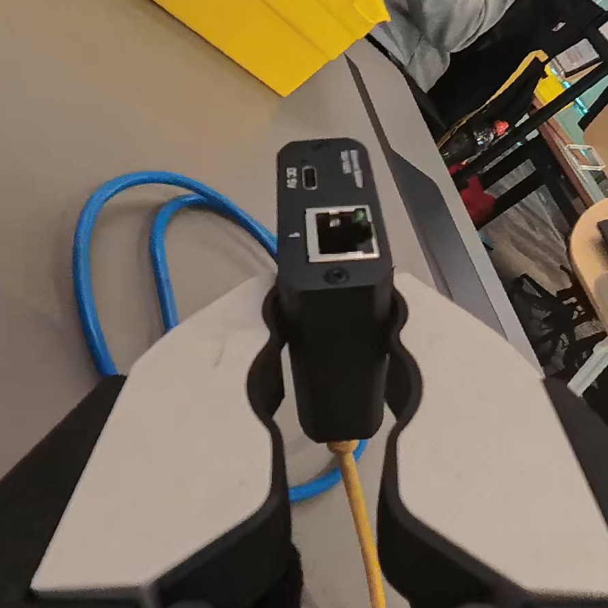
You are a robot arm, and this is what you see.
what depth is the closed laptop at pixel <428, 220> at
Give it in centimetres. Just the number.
56.7
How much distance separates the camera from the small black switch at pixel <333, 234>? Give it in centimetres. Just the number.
10.9
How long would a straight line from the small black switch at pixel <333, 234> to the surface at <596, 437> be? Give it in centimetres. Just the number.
5.9
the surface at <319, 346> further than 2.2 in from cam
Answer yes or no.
Yes.
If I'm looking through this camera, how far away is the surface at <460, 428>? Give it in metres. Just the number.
0.081
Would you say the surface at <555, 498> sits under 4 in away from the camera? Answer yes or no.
Yes.
